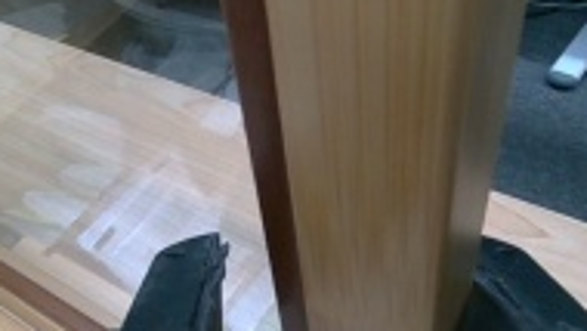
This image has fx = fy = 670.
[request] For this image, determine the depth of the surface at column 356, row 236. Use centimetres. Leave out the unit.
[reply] 7.6
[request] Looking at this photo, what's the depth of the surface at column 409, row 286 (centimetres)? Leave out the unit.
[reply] 7.7
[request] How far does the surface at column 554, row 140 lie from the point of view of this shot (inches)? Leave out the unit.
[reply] 56.6
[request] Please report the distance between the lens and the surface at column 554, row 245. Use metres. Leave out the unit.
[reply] 0.328
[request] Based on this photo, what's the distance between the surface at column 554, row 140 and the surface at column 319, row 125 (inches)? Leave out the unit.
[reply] 58.0
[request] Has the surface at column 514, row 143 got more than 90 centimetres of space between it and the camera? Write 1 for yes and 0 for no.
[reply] 1
